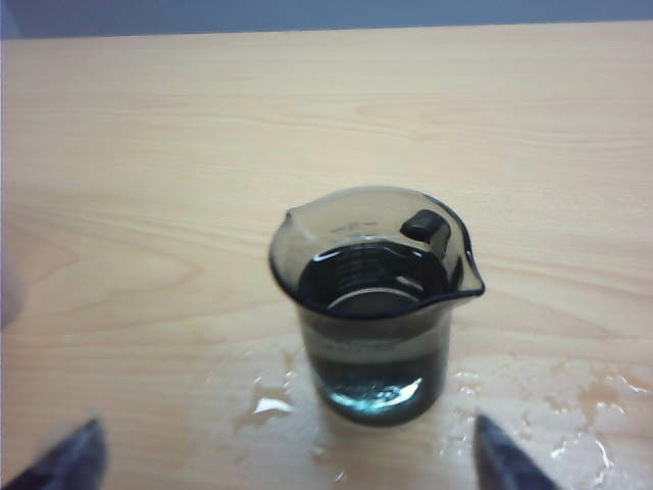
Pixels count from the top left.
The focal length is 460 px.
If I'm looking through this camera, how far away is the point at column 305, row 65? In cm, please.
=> 43.7 cm
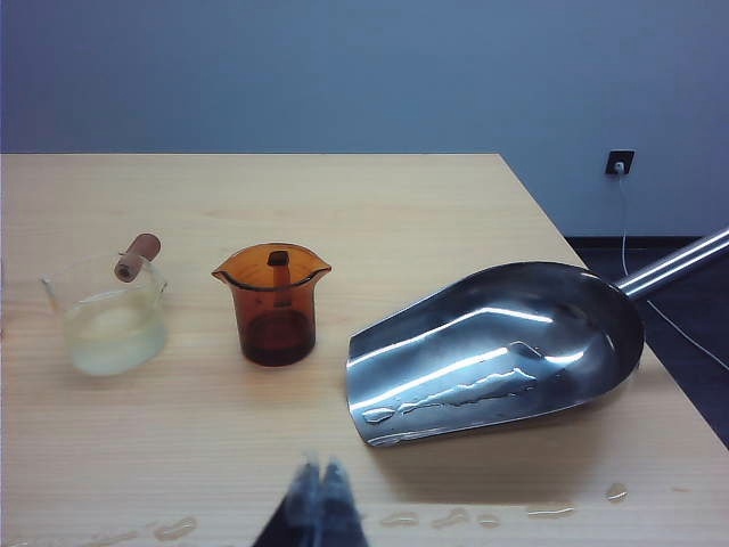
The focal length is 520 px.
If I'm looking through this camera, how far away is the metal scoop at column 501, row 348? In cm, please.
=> 31.9 cm
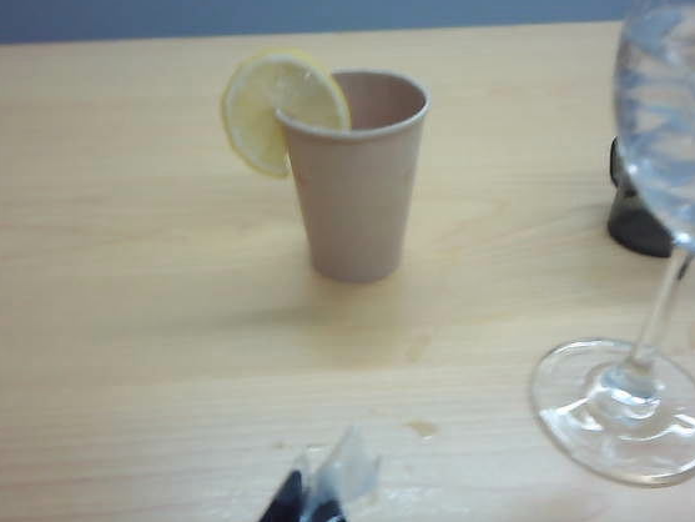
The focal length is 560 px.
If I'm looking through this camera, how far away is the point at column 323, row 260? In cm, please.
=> 30.6 cm
